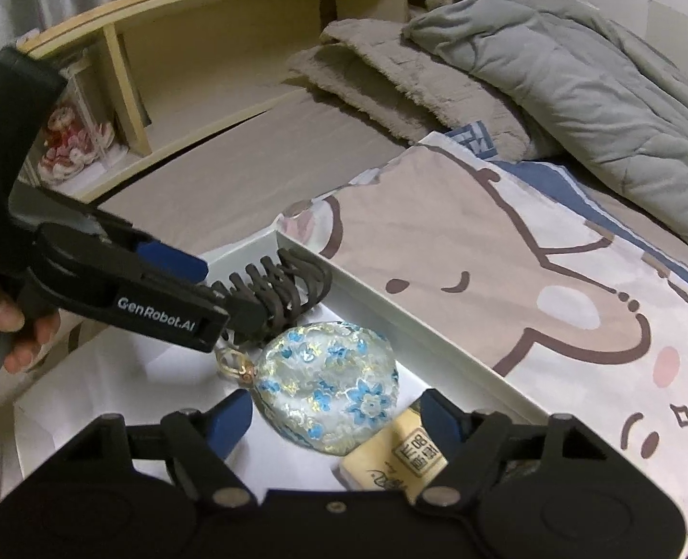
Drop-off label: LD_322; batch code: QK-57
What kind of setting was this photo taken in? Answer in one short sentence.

It was taken indoors on a bed with cartoon-patterned bedding.

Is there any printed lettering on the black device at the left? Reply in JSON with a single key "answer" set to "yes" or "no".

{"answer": "yes"}

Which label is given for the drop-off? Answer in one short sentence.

The drop-off label is LD_322.

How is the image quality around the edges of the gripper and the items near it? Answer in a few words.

Fairly clear, slightly soft

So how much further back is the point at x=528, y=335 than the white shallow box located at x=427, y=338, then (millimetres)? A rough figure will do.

43

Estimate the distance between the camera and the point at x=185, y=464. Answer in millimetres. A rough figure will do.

62

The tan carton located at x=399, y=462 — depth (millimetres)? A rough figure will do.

176

